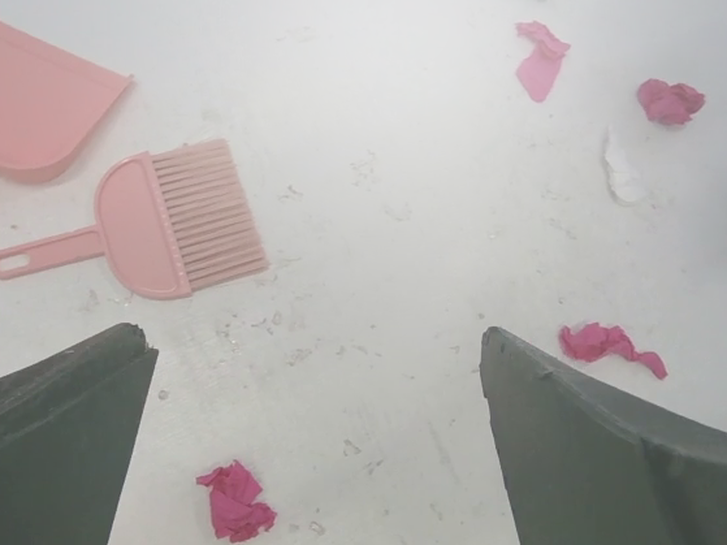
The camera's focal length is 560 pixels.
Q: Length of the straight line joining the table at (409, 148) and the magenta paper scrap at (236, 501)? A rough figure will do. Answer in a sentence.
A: Measured point to point, the table at (409, 148) and the magenta paper scrap at (236, 501) are 13 inches apart.
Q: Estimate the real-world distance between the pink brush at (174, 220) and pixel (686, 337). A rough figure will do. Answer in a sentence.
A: The segment joining the pink brush at (174, 220) and pixel (686, 337) has a length of 18 inches.
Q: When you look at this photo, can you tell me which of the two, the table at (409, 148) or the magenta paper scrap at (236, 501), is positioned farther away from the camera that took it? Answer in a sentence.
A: In terms of distance to the camera, between the table at (409, 148) and the magenta paper scrap at (236, 501) the larger belongs to the table.
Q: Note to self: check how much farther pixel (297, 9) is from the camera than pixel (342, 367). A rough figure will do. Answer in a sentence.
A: Depth-wise, pixel (297, 9) exceeds pixel (342, 367) by 3 inches.
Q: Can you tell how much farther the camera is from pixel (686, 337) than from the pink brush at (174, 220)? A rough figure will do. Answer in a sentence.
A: Measured from the camera, pixel (686, 337) sits behind the pink brush at (174, 220) by 4 inches.
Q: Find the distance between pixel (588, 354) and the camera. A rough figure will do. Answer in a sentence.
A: In camera coordinates, pixel (588, 354) has a depth of 19 inches.
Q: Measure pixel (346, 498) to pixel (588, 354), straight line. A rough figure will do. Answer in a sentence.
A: Pixel (346, 498) and pixel (588, 354) sit about 9 inches from each other.
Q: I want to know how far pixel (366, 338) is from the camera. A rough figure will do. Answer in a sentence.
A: The range from the camera to pixel (366, 338) is 18 inches.
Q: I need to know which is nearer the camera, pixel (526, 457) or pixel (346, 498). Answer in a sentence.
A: Of pixel (526, 457) and pixel (346, 498), the camera is closer to pixel (526, 457).
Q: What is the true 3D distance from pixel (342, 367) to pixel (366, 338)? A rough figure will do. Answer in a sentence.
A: distance from pixel (342, 367) to pixel (366, 338) is roughly 1 inch
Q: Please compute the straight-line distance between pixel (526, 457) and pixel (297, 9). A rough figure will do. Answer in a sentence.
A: In the real scene, pixel (526, 457) and pixel (297, 9) are separated by 20 inches, point to point.
